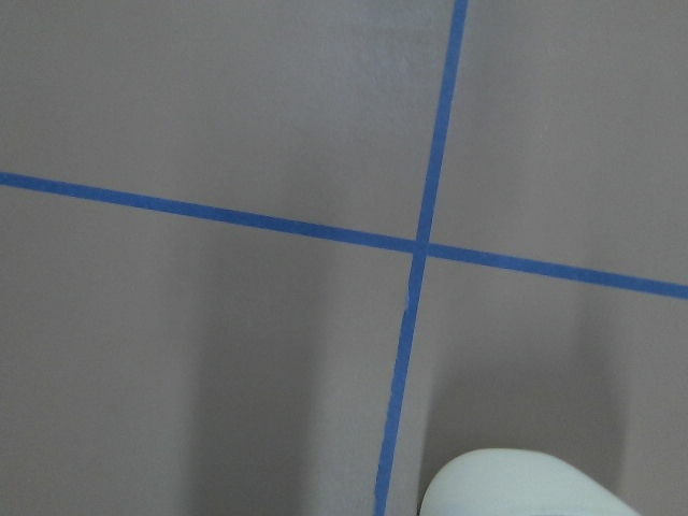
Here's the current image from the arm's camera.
What is the depth value of point (488, 183)? Round it.
=> 37 cm
What is the depth value of point (622, 450)? Round it.
=> 36 cm
What is the depth value of point (472, 66)? Round it.
=> 38 cm
What is the depth value of point (593, 302)? Round it.
=> 37 cm
What is the depth value of point (613, 447)? Round it.
=> 36 cm
What is the depth value of point (51, 106)? Round it.
=> 38 cm
Distance of point (622, 450) relative to point (472, 66)? Round it.
=> 30 cm
the depth at point (154, 51)? Round it.
=> 38 cm
